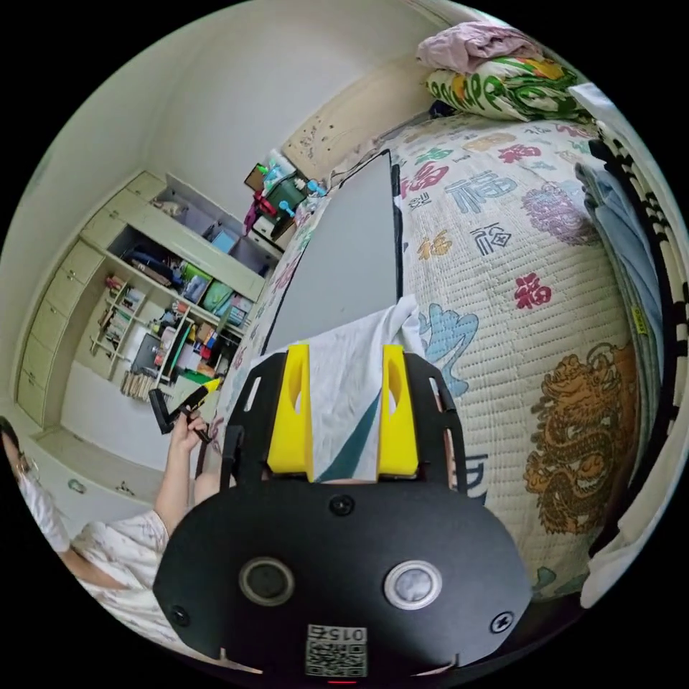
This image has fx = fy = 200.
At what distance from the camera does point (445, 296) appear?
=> About 37.4 cm
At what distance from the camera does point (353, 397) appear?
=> About 39.6 cm
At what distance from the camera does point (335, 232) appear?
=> About 93.4 cm
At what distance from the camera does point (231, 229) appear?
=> About 336.3 cm
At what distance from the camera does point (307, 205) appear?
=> About 201.3 cm
